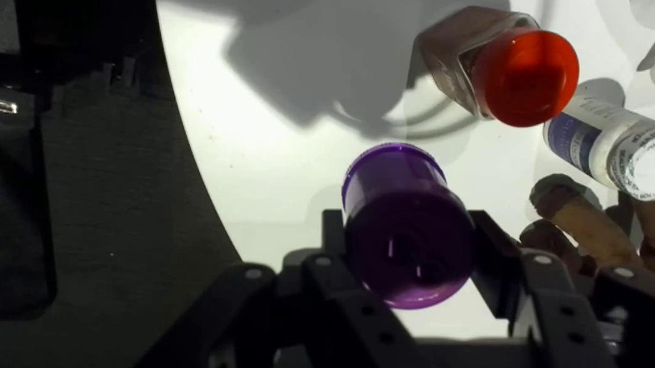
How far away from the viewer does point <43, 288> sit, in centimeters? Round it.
I'd say 33cm.
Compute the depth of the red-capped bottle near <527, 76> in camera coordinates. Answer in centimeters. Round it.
Estimated at 20cm.
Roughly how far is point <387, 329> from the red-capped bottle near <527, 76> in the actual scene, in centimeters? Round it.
The distance is about 16cm.
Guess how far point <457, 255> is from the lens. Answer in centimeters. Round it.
15cm or so.
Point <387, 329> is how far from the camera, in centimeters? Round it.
9cm from the camera.
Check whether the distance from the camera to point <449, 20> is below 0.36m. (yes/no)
Yes
